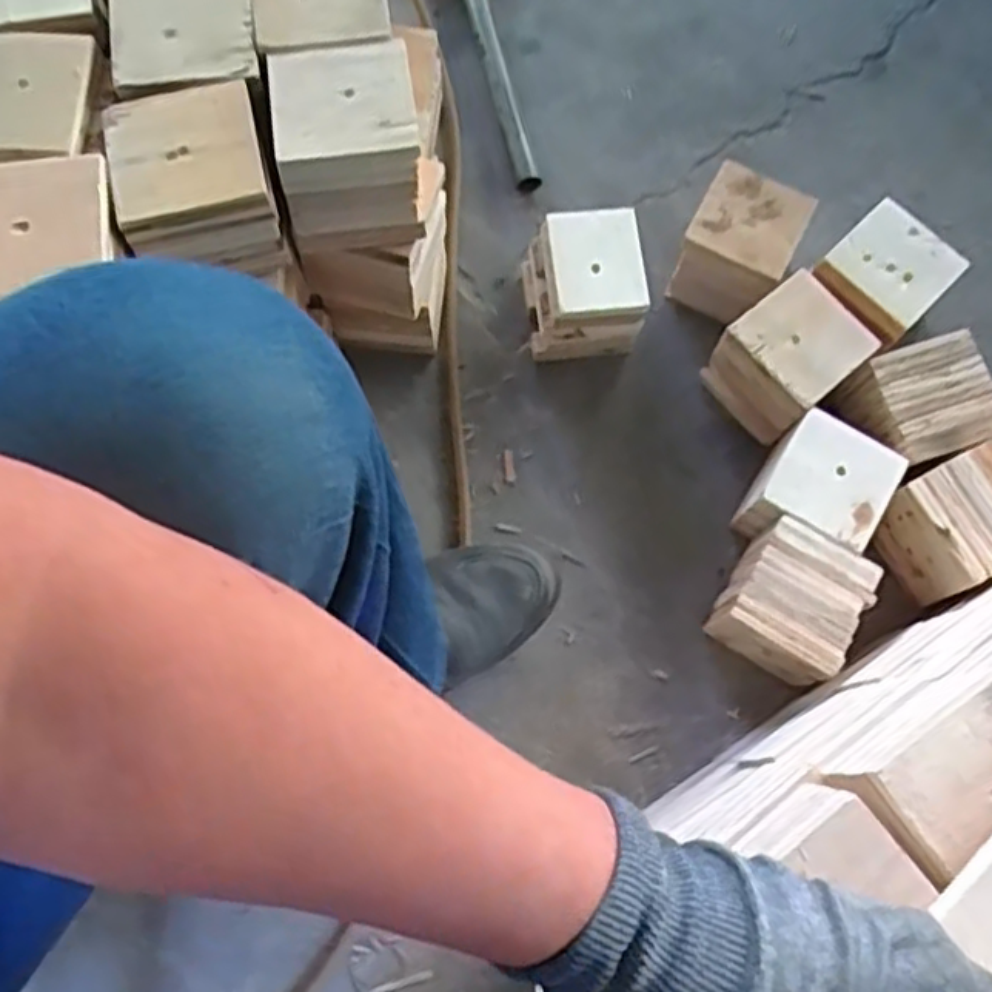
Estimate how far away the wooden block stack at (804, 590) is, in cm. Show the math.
Endpoints: (830, 539), (759, 667)
Real size ≈ 11.7 cm
Size in the image = √((830 − 759)² + (667 − 539)²) = 146 px
Focal length ≈ 910 px
Distance = focal length × real size ÷ size in the image = 910 × 11.7 ÷ 146 = 72.9 cm
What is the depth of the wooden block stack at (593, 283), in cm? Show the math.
Endpoints: (585, 210), (585, 357)
Real size ≈ 13.1 cm
Size in the image = 357 − 210 = 147 px
Distance = focal length × real size ÷ size in the image = 910 × 13.1 ÷ 147 = 81.1 cm
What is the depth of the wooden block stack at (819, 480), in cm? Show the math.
Endpoints: (823, 410), (749, 540)
Real size ≈ 12.3 cm
Size in the image = √((823 − 749)² + (540 − 410)²) = 150 px
Distance = focal length × real size ÷ size in the image = 910 × 12.3 ÷ 150 = 74.6 cm
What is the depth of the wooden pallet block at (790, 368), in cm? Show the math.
Endpoints: (725, 408), (843, 304)
Real size ≈ 13.5 cm
Size in the image = √((843 − 725)² + (408 − 304)²) = 157 px
Distance = focal length × real size ÷ size in the image = 910 × 13.5 ÷ 157 = 78.2 cm
